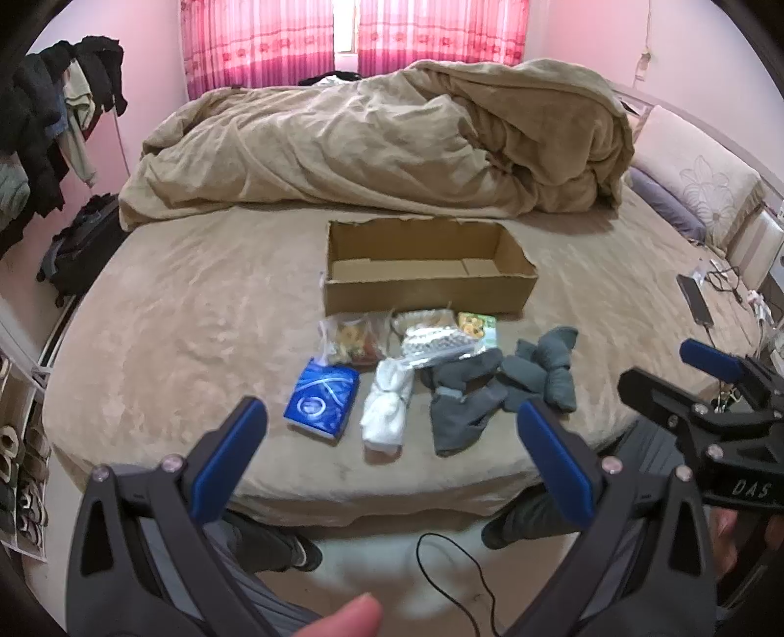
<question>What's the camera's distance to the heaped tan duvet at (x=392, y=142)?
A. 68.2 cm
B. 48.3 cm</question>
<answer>B. 48.3 cm</answer>
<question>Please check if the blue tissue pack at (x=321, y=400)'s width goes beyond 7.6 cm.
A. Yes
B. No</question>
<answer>B. No</answer>
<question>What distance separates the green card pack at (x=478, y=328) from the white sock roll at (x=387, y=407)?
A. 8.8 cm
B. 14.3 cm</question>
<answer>B. 14.3 cm</answer>
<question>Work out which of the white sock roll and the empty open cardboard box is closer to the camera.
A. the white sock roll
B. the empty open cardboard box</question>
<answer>A. the white sock roll</answer>
